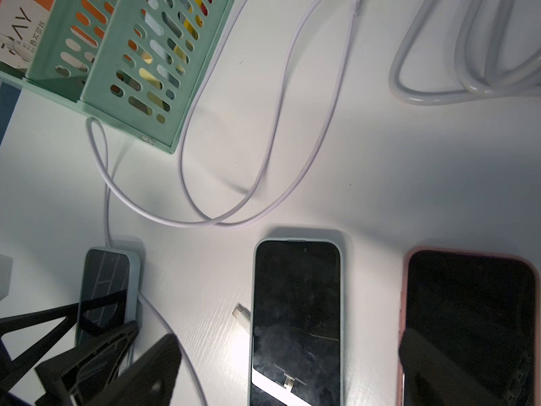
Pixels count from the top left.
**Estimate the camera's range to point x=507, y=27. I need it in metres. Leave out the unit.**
0.162

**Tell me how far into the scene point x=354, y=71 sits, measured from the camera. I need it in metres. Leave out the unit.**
0.200

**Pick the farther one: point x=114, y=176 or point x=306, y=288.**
point x=114, y=176

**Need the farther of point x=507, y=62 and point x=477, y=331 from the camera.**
point x=507, y=62

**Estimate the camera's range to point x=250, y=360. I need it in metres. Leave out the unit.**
0.187

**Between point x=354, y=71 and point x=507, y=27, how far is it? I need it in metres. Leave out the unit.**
0.109

